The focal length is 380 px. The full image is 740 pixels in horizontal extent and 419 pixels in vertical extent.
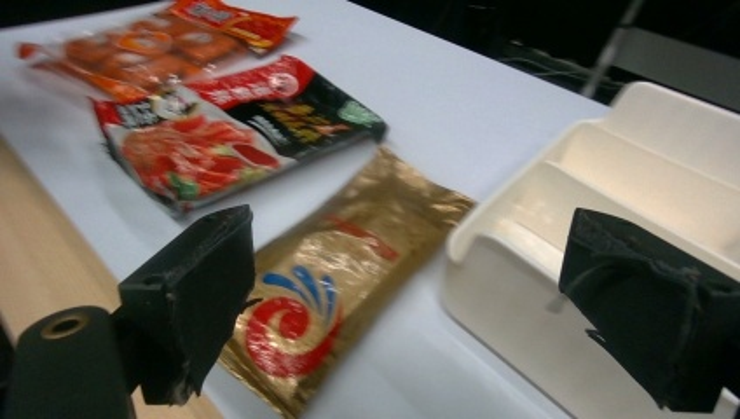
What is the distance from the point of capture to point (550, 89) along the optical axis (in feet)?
1.55

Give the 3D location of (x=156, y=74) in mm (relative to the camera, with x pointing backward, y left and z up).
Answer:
(-381, 215, 136)

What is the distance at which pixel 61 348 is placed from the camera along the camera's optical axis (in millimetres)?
54

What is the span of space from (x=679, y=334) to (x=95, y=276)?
0.997ft

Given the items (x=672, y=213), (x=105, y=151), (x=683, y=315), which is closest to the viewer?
(x=683, y=315)

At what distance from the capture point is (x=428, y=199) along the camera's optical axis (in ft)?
0.93

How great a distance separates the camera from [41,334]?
0.06 metres

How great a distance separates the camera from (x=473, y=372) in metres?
0.22

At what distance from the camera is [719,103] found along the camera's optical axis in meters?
1.37

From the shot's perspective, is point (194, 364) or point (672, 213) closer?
point (194, 364)

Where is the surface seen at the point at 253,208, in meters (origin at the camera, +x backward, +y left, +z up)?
(-0.291, 0.088, 0.000)

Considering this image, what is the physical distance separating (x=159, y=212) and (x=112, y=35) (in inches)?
10.68

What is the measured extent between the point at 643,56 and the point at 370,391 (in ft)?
5.73

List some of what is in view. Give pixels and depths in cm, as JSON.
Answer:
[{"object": "table", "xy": [437, 96], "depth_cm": 43.4}, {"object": "orange packets", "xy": [164, 42], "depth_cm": 42.2}, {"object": "gold packet", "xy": [337, 281], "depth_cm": 22.1}, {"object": "white tray", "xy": [630, 184], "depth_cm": 29.1}]

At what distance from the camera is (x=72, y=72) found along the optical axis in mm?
381

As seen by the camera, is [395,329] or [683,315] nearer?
[683,315]

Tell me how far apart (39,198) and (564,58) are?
2.34m

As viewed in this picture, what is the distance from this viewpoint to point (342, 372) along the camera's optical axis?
8.30 inches
